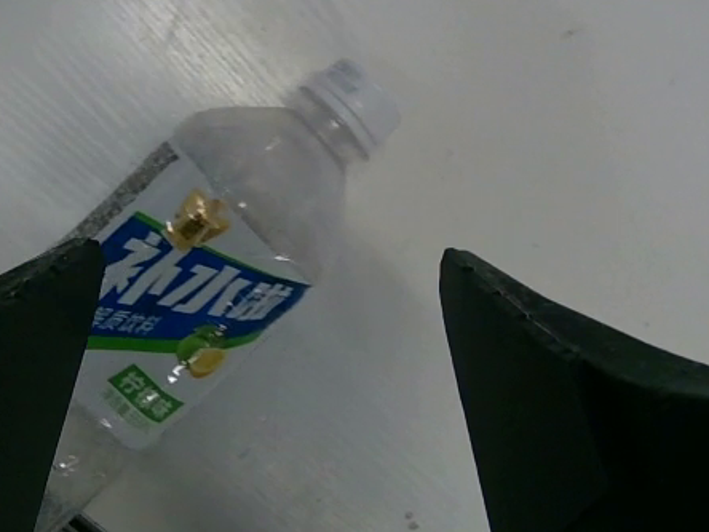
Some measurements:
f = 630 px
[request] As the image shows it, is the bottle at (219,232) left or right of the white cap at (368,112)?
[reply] Left
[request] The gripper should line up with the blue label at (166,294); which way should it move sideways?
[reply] Left
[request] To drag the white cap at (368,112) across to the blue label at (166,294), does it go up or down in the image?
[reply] Down
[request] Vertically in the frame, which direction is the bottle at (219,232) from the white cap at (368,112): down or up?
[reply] Down
